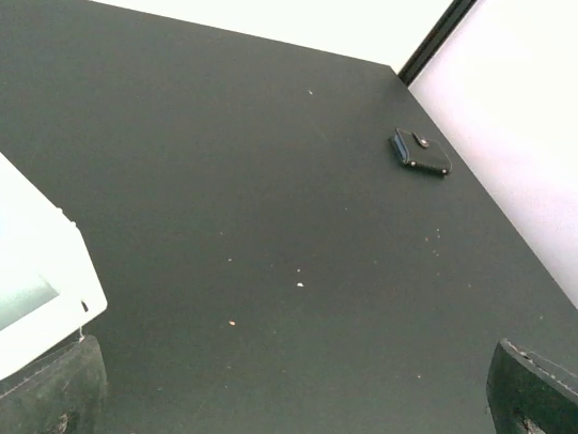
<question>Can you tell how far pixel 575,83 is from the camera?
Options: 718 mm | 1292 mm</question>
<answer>718 mm</answer>
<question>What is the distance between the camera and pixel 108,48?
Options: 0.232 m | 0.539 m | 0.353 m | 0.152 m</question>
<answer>0.539 m</answer>
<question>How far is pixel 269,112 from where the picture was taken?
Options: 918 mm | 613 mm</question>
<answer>613 mm</answer>
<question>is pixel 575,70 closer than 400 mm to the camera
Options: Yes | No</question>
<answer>No</answer>
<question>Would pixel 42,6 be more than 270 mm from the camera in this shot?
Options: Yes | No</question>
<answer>Yes</answer>
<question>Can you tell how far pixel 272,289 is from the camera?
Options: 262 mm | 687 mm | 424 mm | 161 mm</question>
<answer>424 mm</answer>
